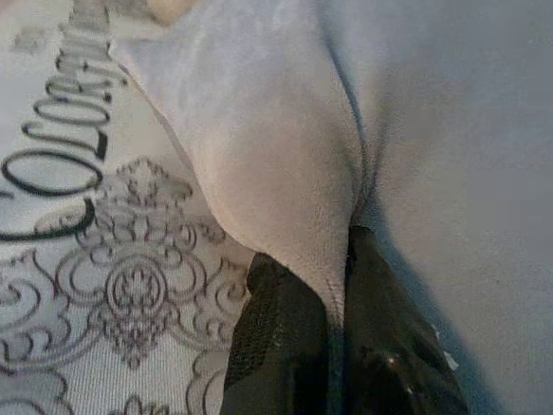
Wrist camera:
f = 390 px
the point at (436, 369) distance to camera:
59 mm
measured depth of the point at (485, 301):
88 mm
nearest to cam (the point at (316, 78)|the point at (335, 306)):
the point at (335, 306)
sensor-to-point at (505, 304) distance:
86 mm
the point at (341, 178) camera depth:
91 mm
the point at (331, 185) depth from viewpoint:
87 mm
dist the point at (316, 78) to the point at (331, 185):
38 mm
